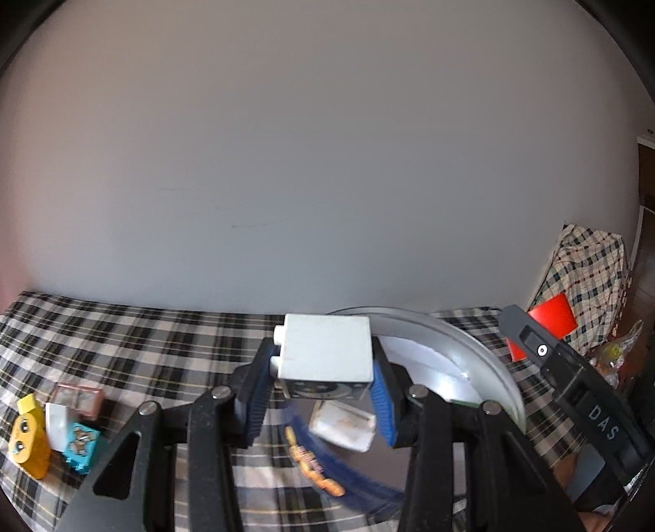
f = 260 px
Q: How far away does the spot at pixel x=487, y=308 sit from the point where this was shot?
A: Estimated at 53.7 centimetres.
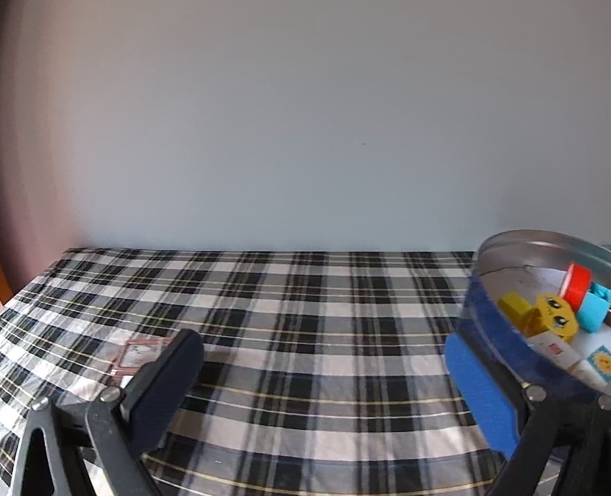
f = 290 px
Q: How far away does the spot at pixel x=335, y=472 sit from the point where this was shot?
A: Estimated at 13.1 centimetres.
